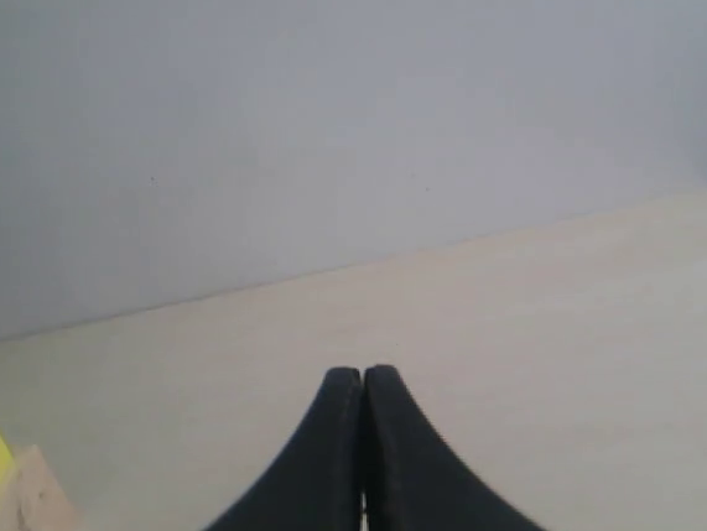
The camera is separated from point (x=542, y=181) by seventy-one centimetres.
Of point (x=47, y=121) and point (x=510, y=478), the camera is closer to point (x=510, y=478).
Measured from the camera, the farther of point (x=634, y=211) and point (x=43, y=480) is point (x=634, y=211).
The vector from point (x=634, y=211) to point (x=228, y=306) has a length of forty-nine centimetres.
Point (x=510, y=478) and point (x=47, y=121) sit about fifty-eight centimetres from each other.
